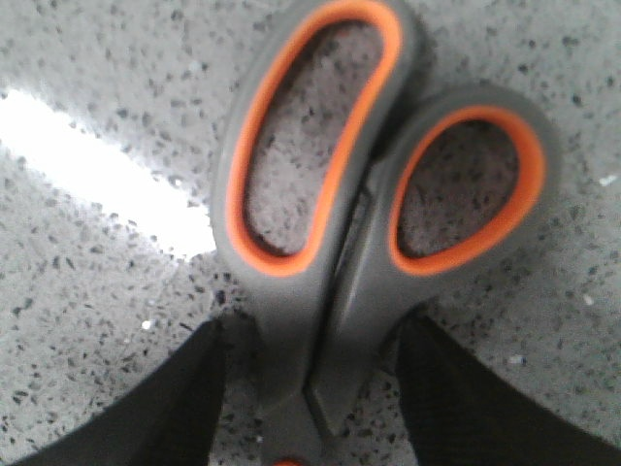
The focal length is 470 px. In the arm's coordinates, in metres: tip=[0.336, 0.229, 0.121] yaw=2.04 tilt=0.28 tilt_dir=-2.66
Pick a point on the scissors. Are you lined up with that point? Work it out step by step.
Scissors: at (320, 282)
Where the gripper would land: (316, 350)
Error right in the image: about 0.001 m
Error up in the image: about 0.017 m
Image right, in the arm's axes = (cos(yaw), sin(yaw)) = (cos(2.04), sin(2.04)) = (-0.452, 0.892)
Image up, in the arm's axes = (-sin(yaw), cos(yaw)) = (-0.892, -0.452)
Move = error right * image right + error up * image up = 0.001 * (-0.452, 0.892) + 0.017 * (-0.892, -0.452) = (-0.016, -0.007) m
Goal = tip + move = (0.336, 0.229) + (-0.016, -0.007) = (0.320, 0.222) m
Distance to move = sqrt((-0.016)^2 + (-0.007)^2) = 0.017 m
Lined up (within 0.02 m)? 0.017 < 0.02, so yes
